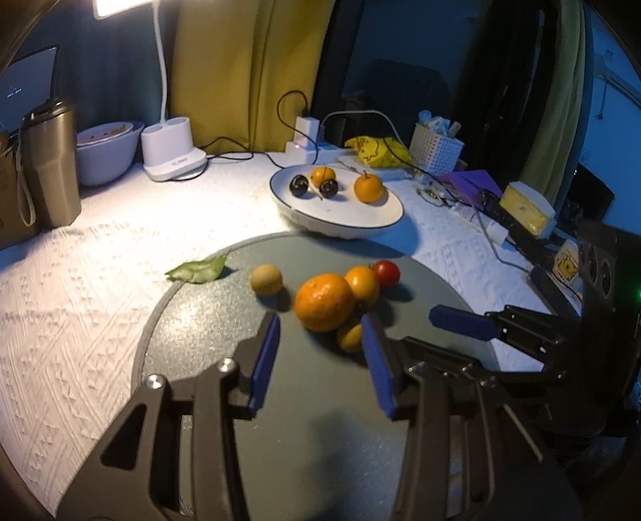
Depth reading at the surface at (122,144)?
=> 242 mm
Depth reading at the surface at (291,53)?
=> 312 mm
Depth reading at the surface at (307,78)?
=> 356 mm
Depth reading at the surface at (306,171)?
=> 354 mm
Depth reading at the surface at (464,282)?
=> 268 mm
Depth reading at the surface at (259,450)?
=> 110 mm
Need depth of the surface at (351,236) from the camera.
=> 257 mm
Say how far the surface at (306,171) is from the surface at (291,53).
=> 229 mm
